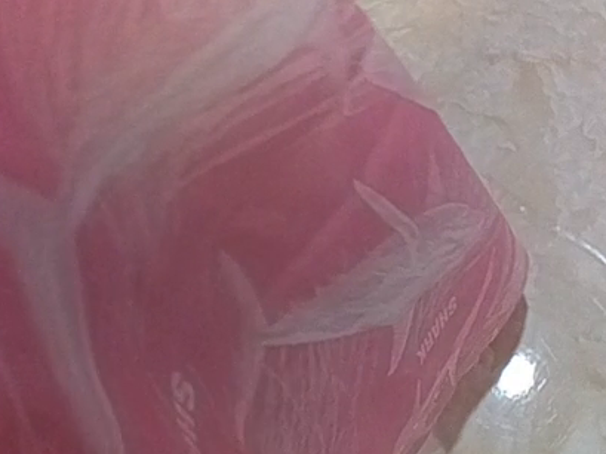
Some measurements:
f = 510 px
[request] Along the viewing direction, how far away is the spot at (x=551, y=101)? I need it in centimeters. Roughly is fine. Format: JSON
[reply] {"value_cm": 31}
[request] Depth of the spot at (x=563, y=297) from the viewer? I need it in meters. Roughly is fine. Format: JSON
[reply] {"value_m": 0.26}
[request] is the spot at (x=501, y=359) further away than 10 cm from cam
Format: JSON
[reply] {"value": true}
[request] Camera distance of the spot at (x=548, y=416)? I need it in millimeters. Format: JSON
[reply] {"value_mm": 233}
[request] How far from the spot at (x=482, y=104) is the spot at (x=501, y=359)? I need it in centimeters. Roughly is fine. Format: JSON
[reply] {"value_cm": 17}
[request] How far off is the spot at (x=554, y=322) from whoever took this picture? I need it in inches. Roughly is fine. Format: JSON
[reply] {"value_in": 10}
